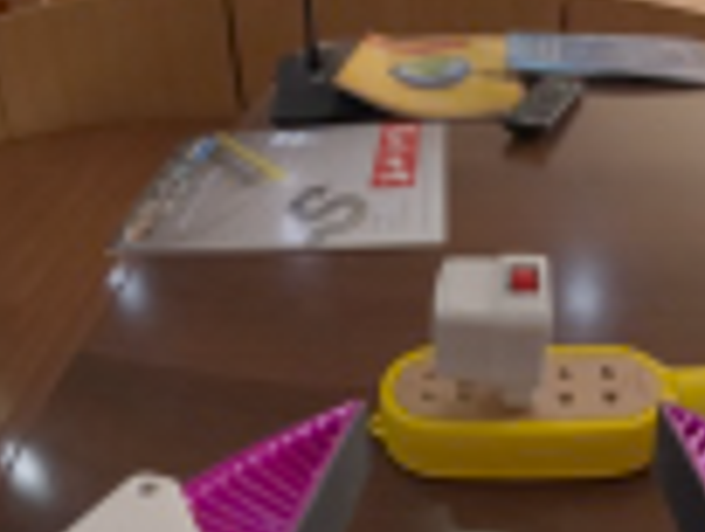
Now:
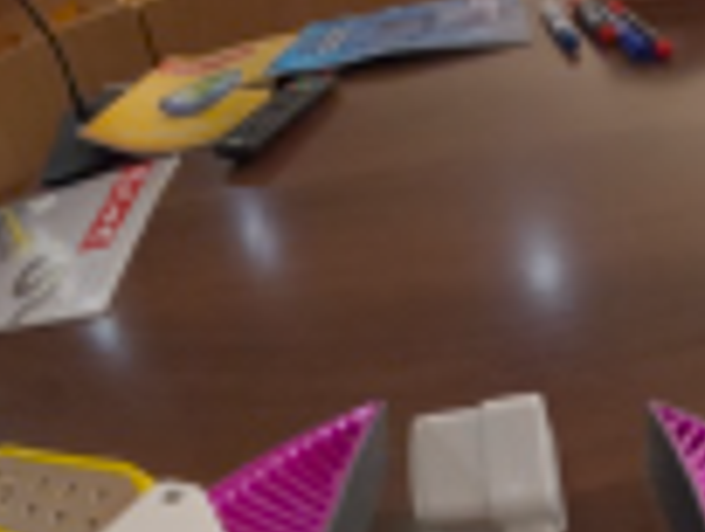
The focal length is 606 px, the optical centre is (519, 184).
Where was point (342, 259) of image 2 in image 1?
[673, 222]
